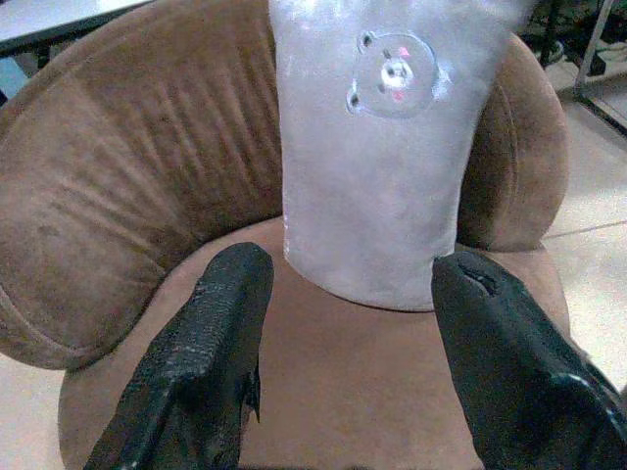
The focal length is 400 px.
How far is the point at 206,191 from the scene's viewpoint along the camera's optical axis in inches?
27.08

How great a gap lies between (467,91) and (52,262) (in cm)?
56.1

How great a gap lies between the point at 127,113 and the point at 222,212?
0.222 meters

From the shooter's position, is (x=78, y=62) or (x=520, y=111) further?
(x=78, y=62)

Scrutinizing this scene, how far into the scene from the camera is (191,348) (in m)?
0.062

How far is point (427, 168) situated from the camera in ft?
1.271

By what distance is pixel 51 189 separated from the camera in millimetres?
556

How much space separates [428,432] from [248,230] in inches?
17.74

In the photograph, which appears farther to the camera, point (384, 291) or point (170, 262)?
point (170, 262)

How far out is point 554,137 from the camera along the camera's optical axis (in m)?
0.485

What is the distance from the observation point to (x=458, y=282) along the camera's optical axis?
0.085m

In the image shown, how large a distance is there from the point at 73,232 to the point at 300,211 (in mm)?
340

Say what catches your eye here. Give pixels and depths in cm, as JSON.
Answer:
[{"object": "pillow", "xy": [381, 167], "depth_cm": 37.1}]

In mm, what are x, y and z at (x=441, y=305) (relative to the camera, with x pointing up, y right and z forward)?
(-17, 30, 96)

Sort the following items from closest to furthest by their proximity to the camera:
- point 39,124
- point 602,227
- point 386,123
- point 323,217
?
point 386,123 → point 323,217 → point 39,124 → point 602,227

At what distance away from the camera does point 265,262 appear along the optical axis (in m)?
0.095

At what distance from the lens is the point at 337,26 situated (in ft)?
1.053

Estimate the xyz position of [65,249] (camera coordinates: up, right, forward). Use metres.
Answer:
(-0.019, -0.357, 0.561)
